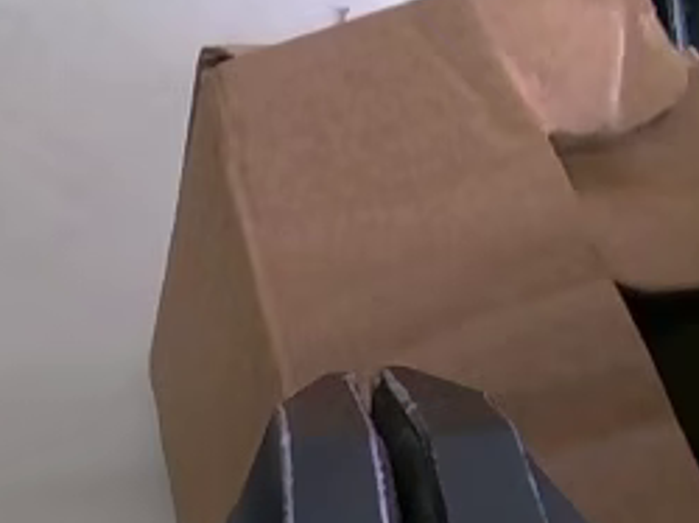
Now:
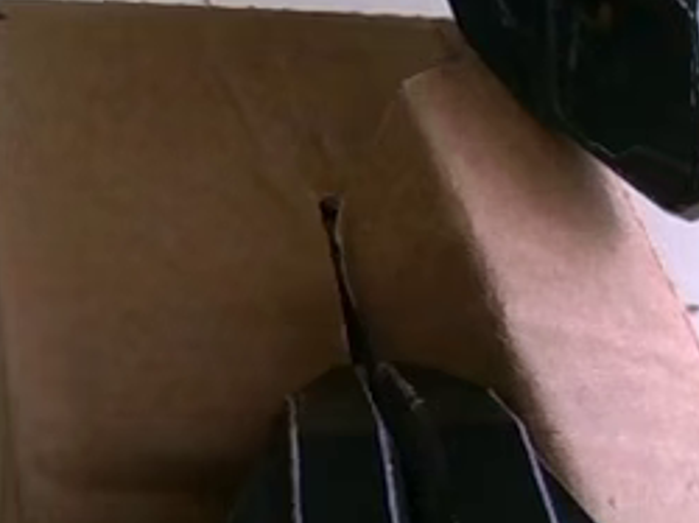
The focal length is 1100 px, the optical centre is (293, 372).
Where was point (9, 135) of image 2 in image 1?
[209, 202]
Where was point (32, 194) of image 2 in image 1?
[234, 254]
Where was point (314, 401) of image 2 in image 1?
on the gripper
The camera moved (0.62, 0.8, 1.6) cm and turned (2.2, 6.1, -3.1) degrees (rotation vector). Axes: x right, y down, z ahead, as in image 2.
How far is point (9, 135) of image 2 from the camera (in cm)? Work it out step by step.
In image 1: (209, 202)
Lens distortion: small
Without the rotation = (209, 202) rotated by (-2.2, -6.1, 3.1) degrees = (99, 236)
Shift in y = 236 − 135 = 101 px
Pixels from centre = 236 − 372 = -136 px
Depth = (focal length × move down − pixels from centre × move ahead) ÷ shift = (1100 × 0.8 − (-136) × 1.6) ÷ 101 = (880 − (-217.6)) ÷ 101 = 1097.6 ÷ 101 = 10.9 cm
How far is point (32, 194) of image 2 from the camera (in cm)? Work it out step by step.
In image 1: (234, 254)
Lens distortion: small
Without the rotation = (234, 254) rotated by (-2.2, -6.1, 3.1) degrees = (121, 289)
Shift in y = 289 − 194 = 95 px
Pixels from centre = 289 − 372 = -83 px
Depth = (focal length × move down − pixels from centre × move ahead) ÷ shift = (1100 × 0.8 − (-83) × 1.6) ÷ 95 = (880 − (-132.8)) ÷ 95 = 1012.8 ÷ 95 = 10.7 cm
